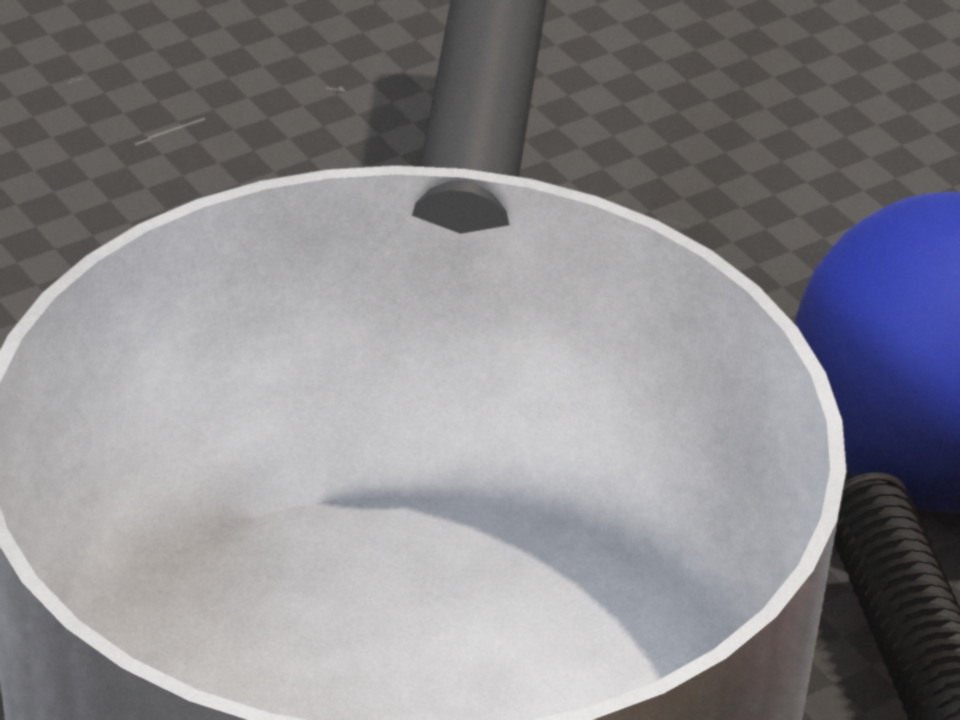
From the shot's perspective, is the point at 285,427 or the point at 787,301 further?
the point at 787,301

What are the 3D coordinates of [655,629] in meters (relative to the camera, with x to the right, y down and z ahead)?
(0.039, 0.060, 0.742)

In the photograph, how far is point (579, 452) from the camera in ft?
2.468

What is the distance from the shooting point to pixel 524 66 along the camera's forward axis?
745 mm

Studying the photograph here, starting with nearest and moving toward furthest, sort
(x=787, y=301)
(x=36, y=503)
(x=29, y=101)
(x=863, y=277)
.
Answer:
(x=36, y=503), (x=863, y=277), (x=787, y=301), (x=29, y=101)

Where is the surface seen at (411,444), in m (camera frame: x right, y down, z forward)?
(-0.016, 0.019, 0.763)

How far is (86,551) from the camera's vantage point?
72.8 cm

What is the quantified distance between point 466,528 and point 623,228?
0.306 feet

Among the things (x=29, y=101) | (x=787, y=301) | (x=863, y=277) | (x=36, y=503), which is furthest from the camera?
(x=29, y=101)

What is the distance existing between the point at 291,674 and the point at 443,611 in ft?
0.128

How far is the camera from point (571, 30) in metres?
0.928

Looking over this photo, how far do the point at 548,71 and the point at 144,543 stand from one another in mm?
225

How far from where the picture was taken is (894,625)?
0.711 m

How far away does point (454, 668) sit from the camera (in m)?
0.731

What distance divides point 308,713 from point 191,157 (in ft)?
0.683

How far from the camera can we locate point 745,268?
84.9 cm

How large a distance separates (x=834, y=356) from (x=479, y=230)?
3.41 inches

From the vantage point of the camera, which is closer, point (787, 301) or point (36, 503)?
point (36, 503)

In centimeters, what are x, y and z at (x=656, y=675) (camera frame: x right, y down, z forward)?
(3.9, 6.9, 73.1)

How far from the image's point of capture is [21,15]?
3.035 feet

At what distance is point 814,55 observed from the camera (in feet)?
3.028

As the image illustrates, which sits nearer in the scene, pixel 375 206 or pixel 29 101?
pixel 375 206

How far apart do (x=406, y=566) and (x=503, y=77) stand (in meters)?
0.113
